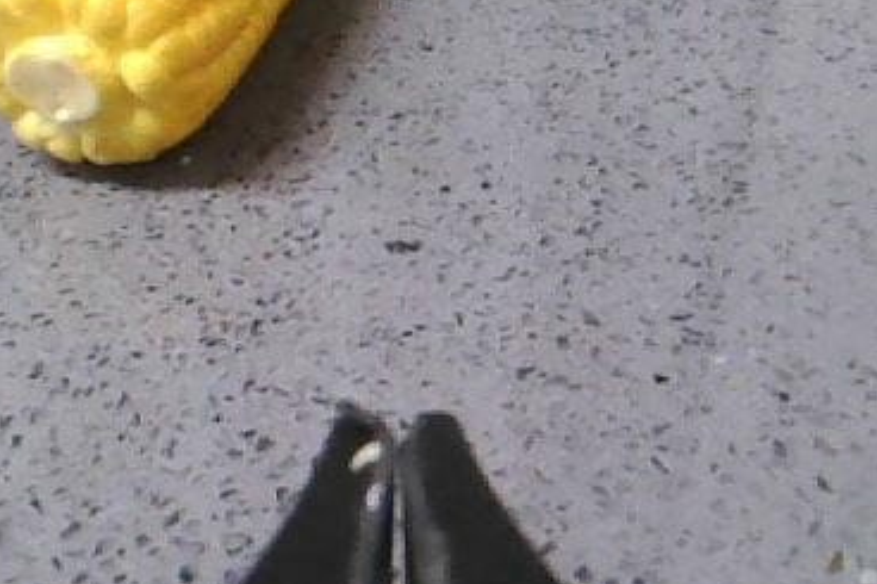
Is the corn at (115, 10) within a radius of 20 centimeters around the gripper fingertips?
yes
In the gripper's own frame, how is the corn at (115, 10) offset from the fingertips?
left: 4.7 centimeters, up: 2.9 centimeters and forward: 9.2 centimeters
